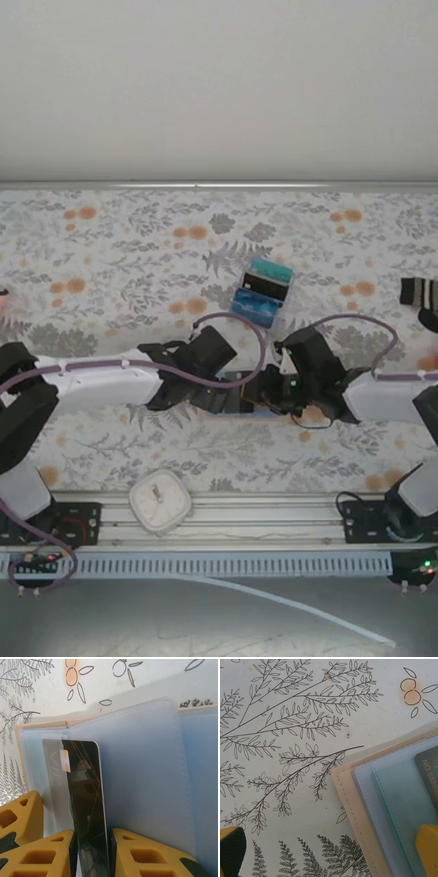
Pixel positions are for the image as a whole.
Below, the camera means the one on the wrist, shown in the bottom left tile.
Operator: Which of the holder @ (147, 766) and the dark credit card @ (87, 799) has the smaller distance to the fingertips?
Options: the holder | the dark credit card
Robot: the dark credit card
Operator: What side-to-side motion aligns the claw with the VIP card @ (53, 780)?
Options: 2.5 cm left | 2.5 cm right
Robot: 2.5 cm left
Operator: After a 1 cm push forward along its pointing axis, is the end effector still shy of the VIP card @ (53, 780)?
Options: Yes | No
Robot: Yes
